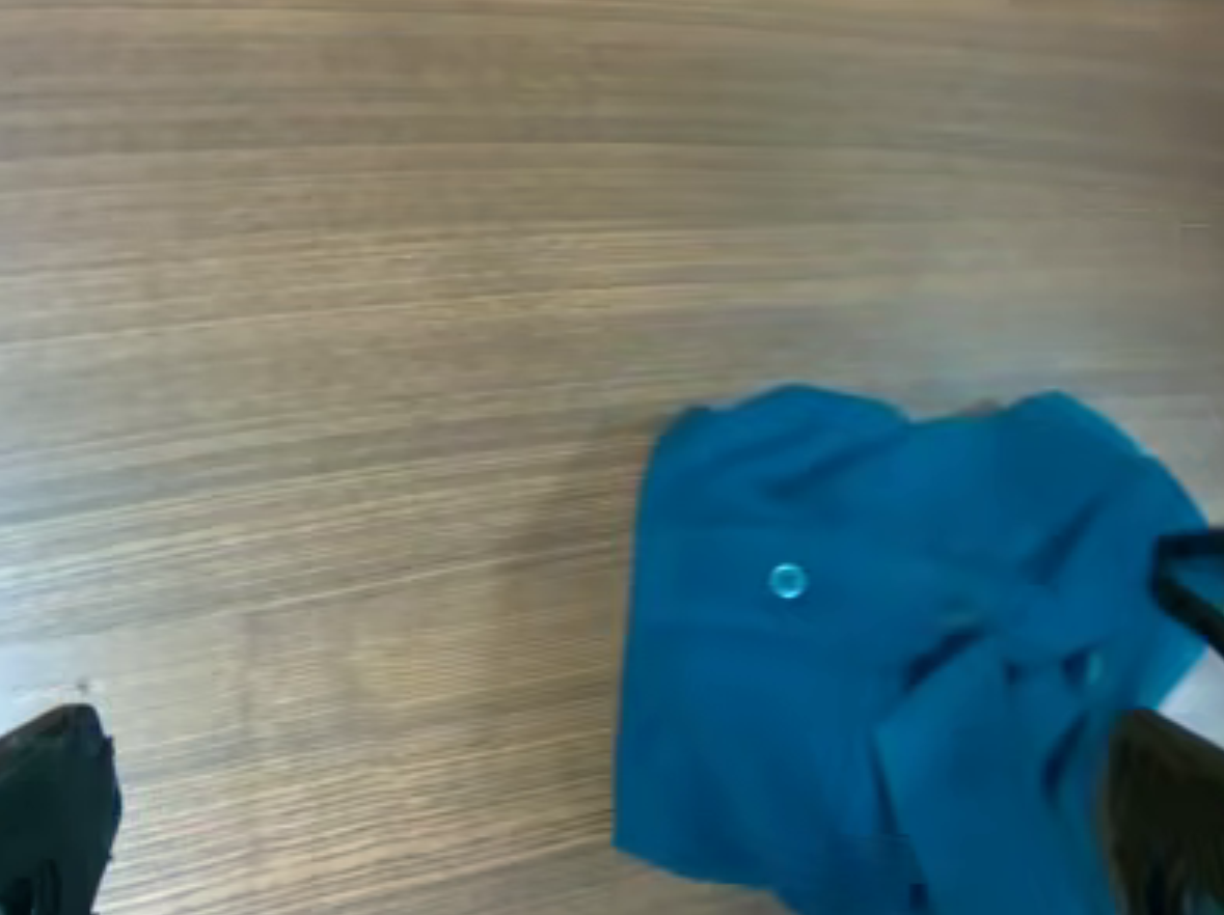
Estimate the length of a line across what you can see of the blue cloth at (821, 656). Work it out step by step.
True size ≈ 20.5 cm
Opposite edges: (627, 639), (1170, 687)
Apparent size = √((1170 − 627)² + (687 − 639)²) = 545 px
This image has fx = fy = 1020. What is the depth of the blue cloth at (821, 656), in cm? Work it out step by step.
Distance = focal length × true size / apparent size = 1020 × 20.5 / 545 = 38.4 cm
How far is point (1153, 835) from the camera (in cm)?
8.5
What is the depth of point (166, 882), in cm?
33.4
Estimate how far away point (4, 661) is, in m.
0.339
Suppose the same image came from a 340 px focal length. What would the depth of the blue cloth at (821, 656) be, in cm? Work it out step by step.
Distance = focal length × true size / apparent size = 340 × 20.5 / 545 = 12.8 cm
